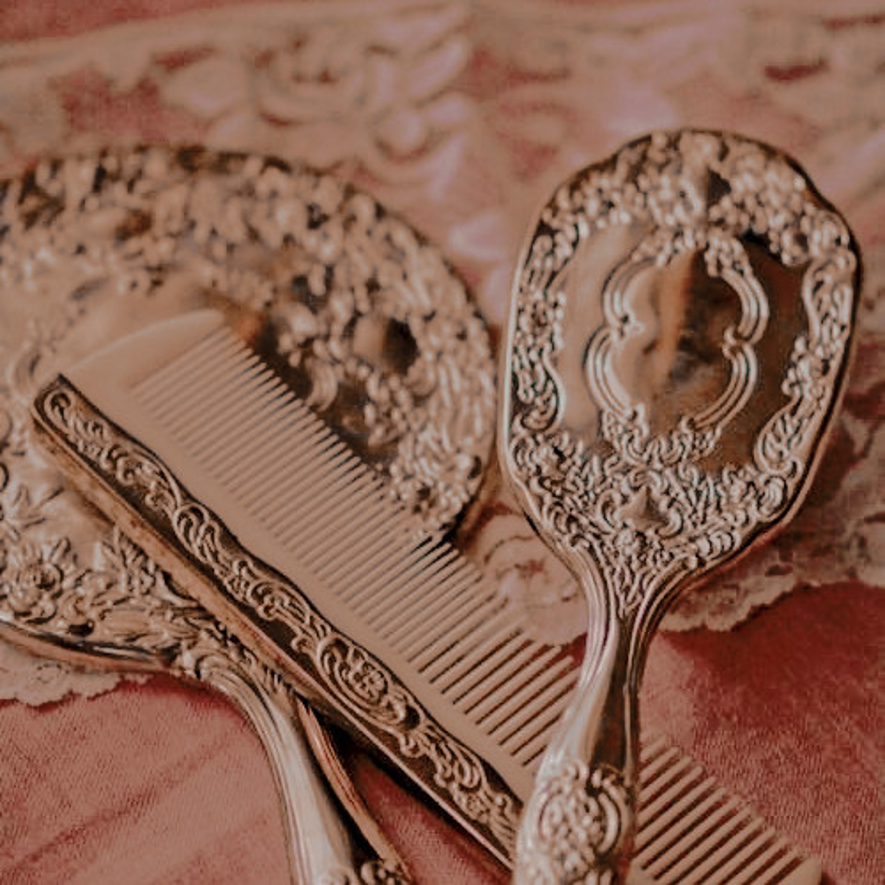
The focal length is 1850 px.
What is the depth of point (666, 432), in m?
0.358
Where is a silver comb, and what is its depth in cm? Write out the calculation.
Position in the image: (323, 567)
Edges: (89, 360), (811, 880)
Apparent span = √((811 − 89)² + (880 − 360)²) = 890 px
Actual span ≈ 17.0 cm
Depth = focal length × actual span / apparent span = 1850 × 17.0 / 890 = 35.3 cm
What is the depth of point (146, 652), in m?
0.347
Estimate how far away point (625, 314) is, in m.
0.372
